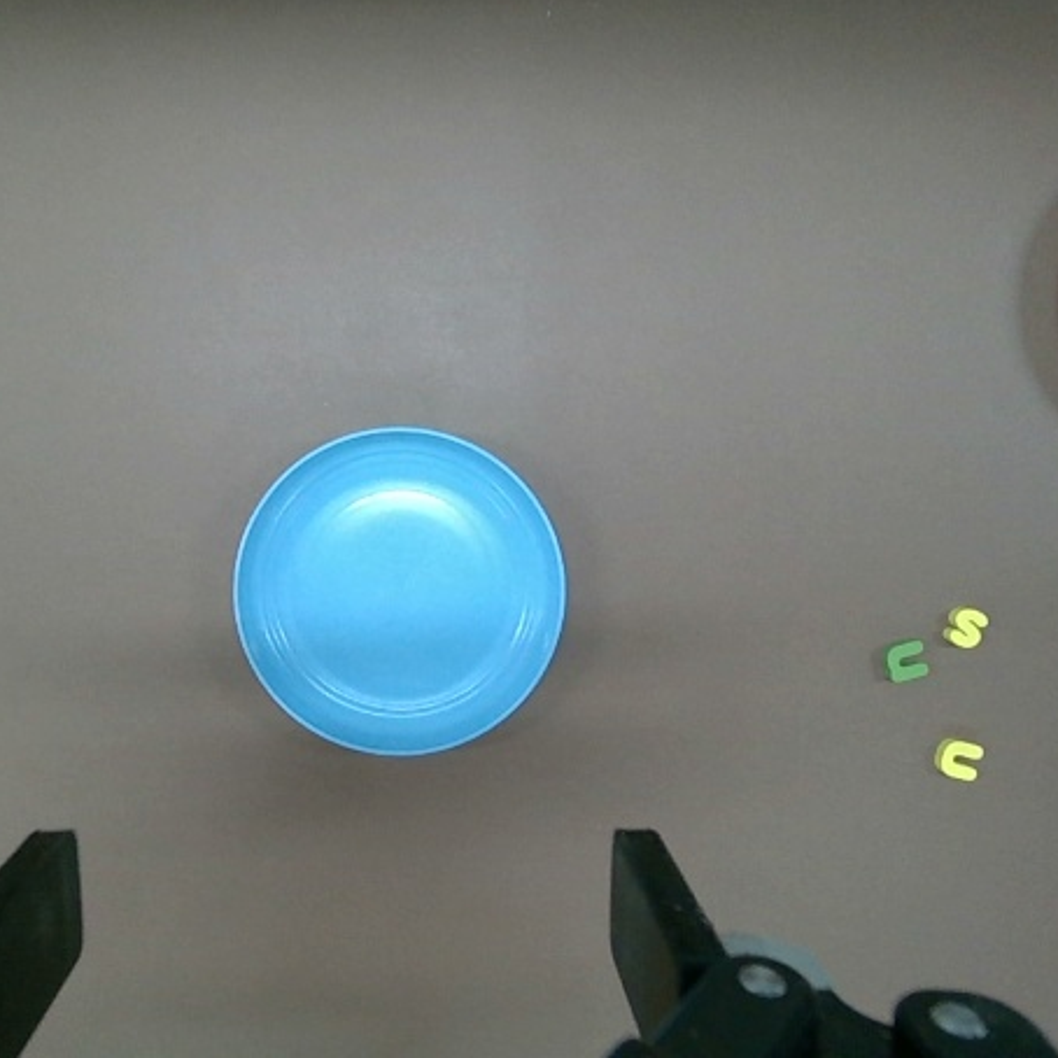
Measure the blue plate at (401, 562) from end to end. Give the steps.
True size ≈ 19.7 cm
Edges: (234, 591), (565, 591)
Size in the image = 565 - 234 = 331 px
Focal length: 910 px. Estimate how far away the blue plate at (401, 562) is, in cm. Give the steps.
Depth = focal length * true size / size in the image = 910 * 19.7 / 331 = 54.2 cm
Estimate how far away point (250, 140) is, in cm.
54.7
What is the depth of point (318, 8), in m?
0.54
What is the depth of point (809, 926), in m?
0.57
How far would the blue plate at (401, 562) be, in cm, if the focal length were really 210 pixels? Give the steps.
Depth = focal length * true size / size in the image = 210 * 19.7 / 331 = 12.5 cm
